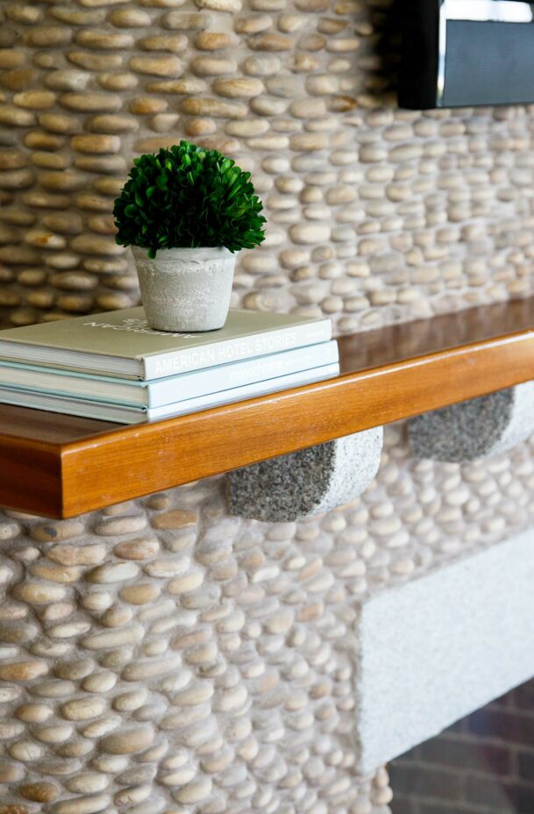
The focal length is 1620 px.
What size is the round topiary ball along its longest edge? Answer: approx. 0.16 m
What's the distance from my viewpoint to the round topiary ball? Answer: approx. 1.72 m
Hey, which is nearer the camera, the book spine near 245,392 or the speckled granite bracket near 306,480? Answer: the book spine
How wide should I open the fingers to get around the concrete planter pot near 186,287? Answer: approx. 0.10 m
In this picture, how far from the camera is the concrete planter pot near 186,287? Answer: approx. 1.75 m
